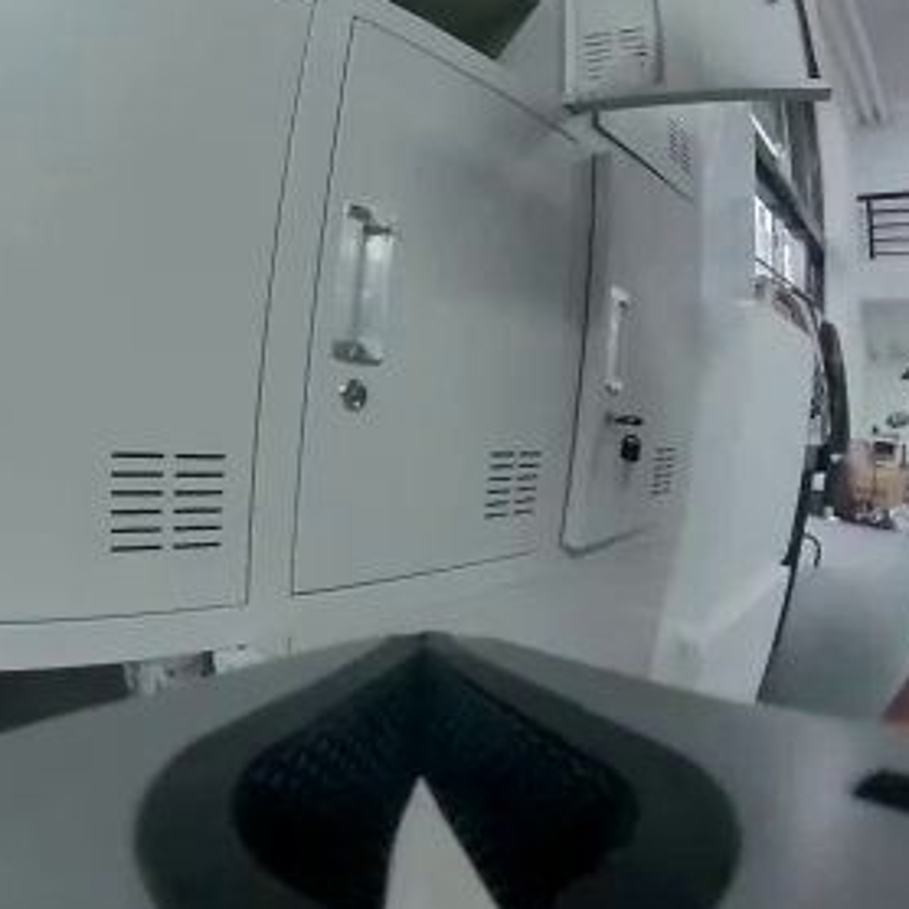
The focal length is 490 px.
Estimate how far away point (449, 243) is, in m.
0.37
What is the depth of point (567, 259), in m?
0.45
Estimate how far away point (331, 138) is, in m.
0.31
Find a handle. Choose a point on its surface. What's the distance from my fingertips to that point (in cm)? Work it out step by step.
Where the fingertips would meet: at (442, 618), depth ≈ 11.0 cm
Handle: at (364, 237), depth ≈ 32.8 cm
Ahead = object depth - fingertip depth = 32.8 - 11.0 = 21.8 cm
Right of the fingertips ≈ -3.8 cm
Down from the fingertips ≈ -15.9 cm
Distance = √(ahead² + right² + down²) = √(21.8² + (-3.8)² + (-15.9)²) = 27.2 cm
